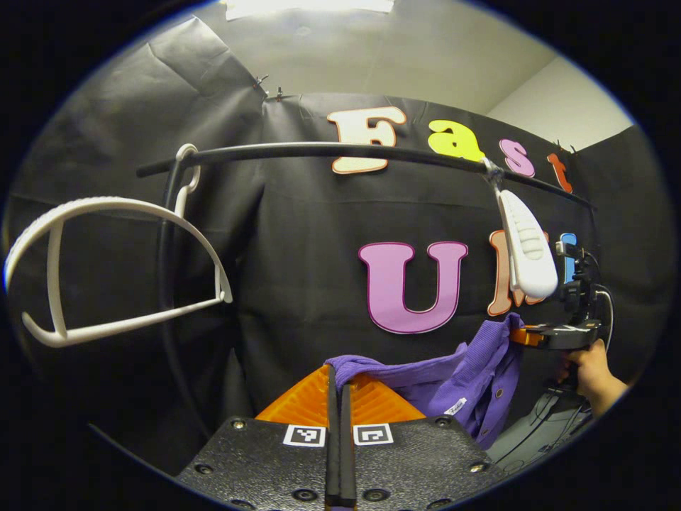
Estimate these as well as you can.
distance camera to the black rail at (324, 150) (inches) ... 7.6
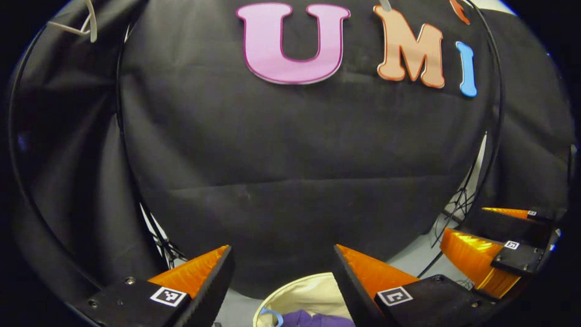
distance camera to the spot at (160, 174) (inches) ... 17.5
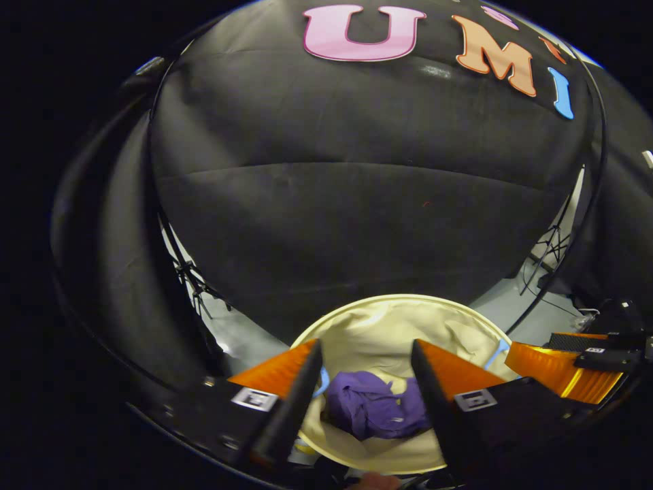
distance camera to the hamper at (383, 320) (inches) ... 14.2
